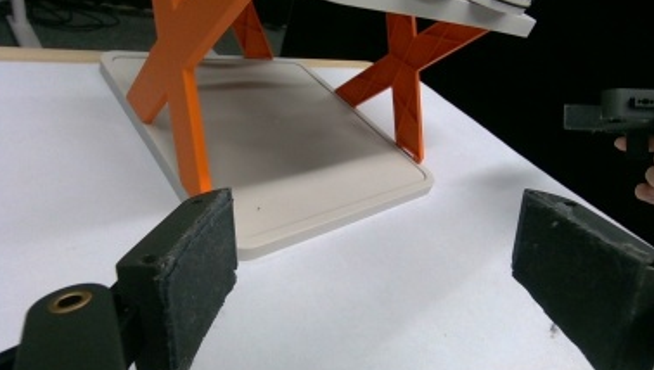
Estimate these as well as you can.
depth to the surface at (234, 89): 38.8 centimetres
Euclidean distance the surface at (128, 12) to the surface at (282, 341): 236.5 centimetres
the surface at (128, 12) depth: 206.8 centimetres
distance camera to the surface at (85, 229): 22.2 centimetres
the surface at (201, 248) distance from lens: 7.8 centimetres
